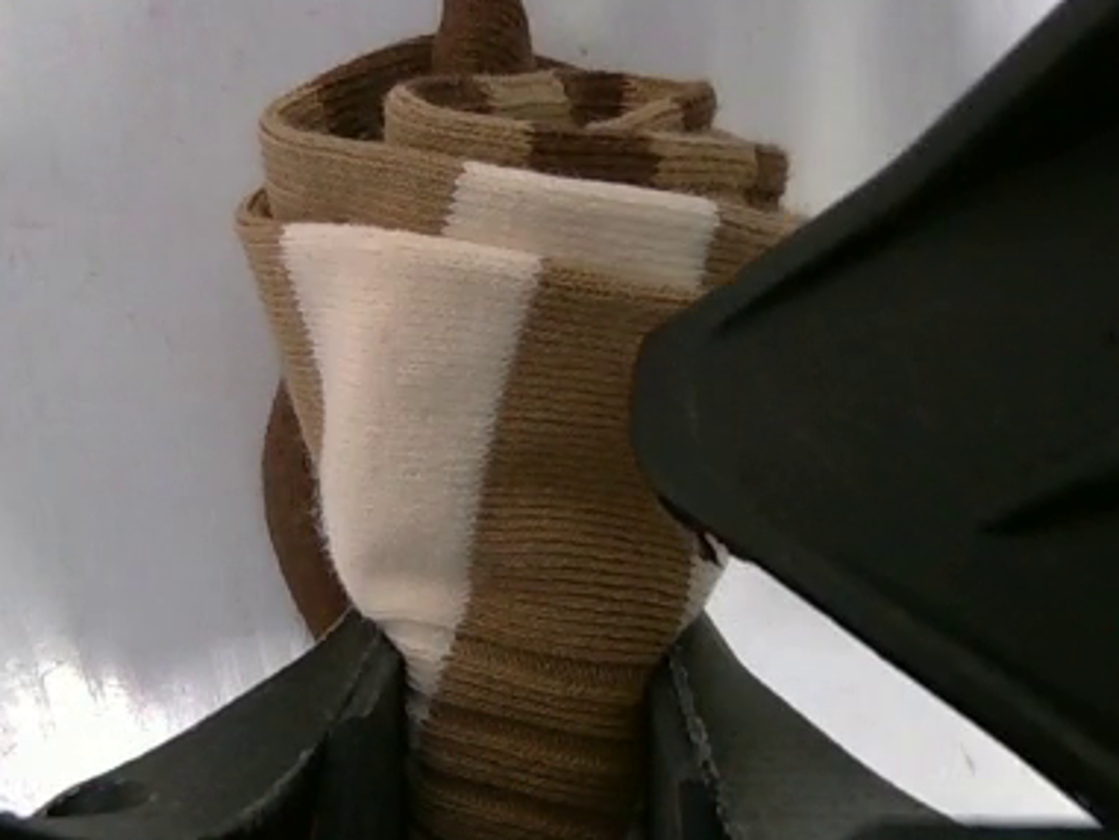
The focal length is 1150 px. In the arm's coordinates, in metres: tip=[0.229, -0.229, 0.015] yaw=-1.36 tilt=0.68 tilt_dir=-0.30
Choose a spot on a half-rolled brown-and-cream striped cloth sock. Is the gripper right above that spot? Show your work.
Half-rolled brown-and-cream striped cloth sock: at (474, 303)
Going straight down, the gripper lands at: (520, 562)
Gap right in the image ≈ -0.020 m
Gap up in the image ≈ 0.045 m
Image right, in the arm's axes = (cos(yaw), sin(yaw)) = (cos(-1.36), sin(-1.36)) = (0.209, -0.978)
Image up, in the arm's axes = (-sin(yaw), cos(yaw)) = (0.978, 0.209)
Move = gap right × image right + gap up × image up = -0.020 × (0.209, -0.978) + 0.045 × (0.978, 0.209) = (0.040, 0.029) m
New position = tip + move = (0.229, -0.229) + (0.040, 0.029) = (0.269, -0.200) m
Length of the move = √(0.040² + 0.029²) = 0.049 m
Lined up (within 0.02 m)? 0.049 ≥ 0.02, so no
